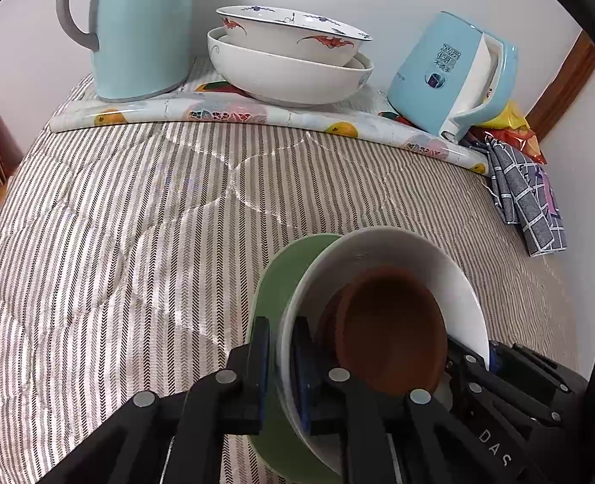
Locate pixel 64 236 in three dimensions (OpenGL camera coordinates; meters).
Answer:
(-0.182, 0.008, -0.148)

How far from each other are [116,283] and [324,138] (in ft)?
0.785

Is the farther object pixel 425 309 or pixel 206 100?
pixel 206 100

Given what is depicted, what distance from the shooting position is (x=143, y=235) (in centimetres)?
16.9

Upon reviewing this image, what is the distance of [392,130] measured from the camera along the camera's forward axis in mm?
280

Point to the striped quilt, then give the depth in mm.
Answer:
(131,216), 173 mm

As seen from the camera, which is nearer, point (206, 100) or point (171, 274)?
point (171, 274)

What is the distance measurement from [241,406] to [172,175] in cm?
19.2

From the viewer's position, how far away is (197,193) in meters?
0.197

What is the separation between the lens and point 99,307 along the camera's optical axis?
0.448 ft

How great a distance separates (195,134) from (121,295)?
0.164 m

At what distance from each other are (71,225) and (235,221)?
0.139 m

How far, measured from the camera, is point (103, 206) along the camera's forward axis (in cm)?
17.0

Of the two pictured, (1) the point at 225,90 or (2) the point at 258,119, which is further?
(1) the point at 225,90

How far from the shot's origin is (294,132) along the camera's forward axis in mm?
263

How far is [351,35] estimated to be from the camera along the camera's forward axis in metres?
0.201

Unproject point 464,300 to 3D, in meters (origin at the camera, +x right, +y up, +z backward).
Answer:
(0.100, -0.033, -0.131)

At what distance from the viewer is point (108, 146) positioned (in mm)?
198
